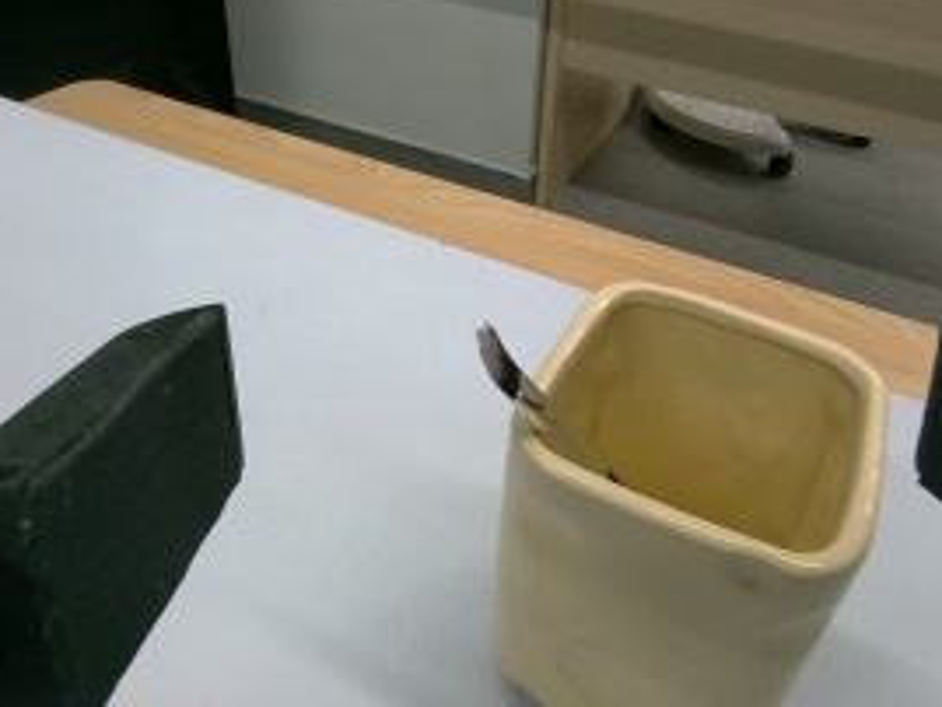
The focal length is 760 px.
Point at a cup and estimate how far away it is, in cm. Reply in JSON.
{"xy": [677, 568], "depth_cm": 16.0}
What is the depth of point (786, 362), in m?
0.213
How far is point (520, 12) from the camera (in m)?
1.441
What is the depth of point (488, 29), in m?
1.490
